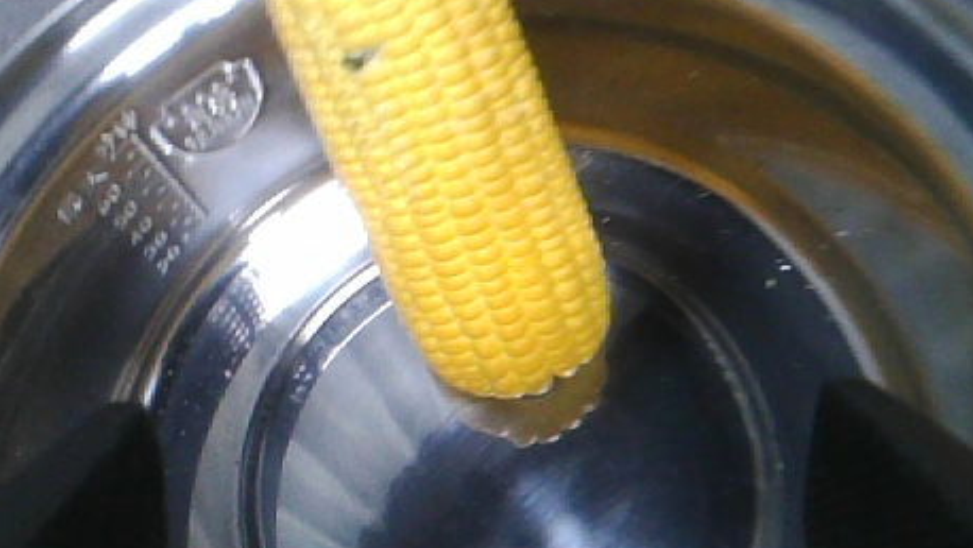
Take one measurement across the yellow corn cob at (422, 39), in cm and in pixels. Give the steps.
Real size ~ 4.4 cm
Edge pixels: (300, 88), (508, 6)
Size in the image = sqrt((508 - 300)**2 + (88 - 6)**2) = 224 px
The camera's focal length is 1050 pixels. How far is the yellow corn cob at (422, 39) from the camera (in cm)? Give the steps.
Distance from the camera = focal length * real size / size in the image = 1050 * 4.4 / 224 = 20.6 cm
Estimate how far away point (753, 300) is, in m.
0.270
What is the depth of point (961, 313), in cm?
20.4
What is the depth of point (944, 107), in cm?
19.6
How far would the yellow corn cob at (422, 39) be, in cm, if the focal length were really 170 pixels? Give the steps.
Distance from the camera = focal length * real size / size in the image = 170 * 4.4 / 224 = 3.3 cm
